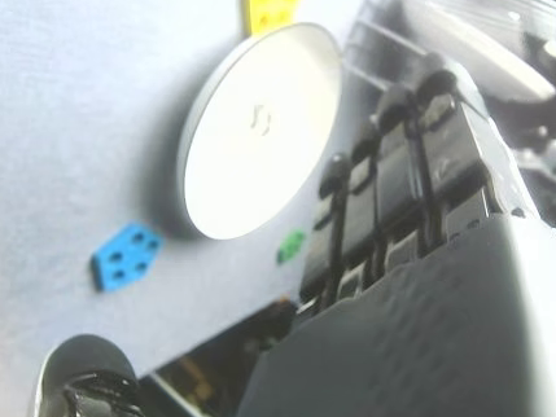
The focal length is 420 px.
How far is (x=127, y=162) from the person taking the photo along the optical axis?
11.10 inches

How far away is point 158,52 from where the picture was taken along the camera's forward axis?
26.1 centimetres

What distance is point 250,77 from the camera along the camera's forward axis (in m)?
0.331

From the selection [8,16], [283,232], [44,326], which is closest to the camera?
[8,16]

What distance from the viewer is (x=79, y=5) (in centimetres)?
21.3

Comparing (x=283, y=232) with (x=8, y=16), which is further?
(x=283, y=232)

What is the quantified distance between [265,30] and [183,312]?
270 mm

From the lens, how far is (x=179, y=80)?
28.4cm

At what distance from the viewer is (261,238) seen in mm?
470

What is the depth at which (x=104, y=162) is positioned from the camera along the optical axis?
10.56 inches

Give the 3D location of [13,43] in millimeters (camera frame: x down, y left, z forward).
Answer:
(-71, 113, 199)

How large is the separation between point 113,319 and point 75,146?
155mm

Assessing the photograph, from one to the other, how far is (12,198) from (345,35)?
0.322 meters

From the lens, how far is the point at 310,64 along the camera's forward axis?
0.376 meters

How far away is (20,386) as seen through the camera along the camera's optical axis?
0.299 m

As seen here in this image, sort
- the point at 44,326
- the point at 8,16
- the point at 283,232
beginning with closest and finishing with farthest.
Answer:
the point at 8,16, the point at 44,326, the point at 283,232

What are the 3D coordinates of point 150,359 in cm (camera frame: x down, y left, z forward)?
(14.6, 12.1, 42.7)

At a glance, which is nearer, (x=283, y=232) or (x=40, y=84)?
(x=40, y=84)

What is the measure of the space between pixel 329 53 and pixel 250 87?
0.287ft

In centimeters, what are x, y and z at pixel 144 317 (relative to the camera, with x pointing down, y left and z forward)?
(9.4, 11.3, 38.1)

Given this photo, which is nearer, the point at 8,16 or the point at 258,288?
the point at 8,16

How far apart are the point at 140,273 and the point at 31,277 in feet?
0.268

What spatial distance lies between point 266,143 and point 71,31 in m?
0.194
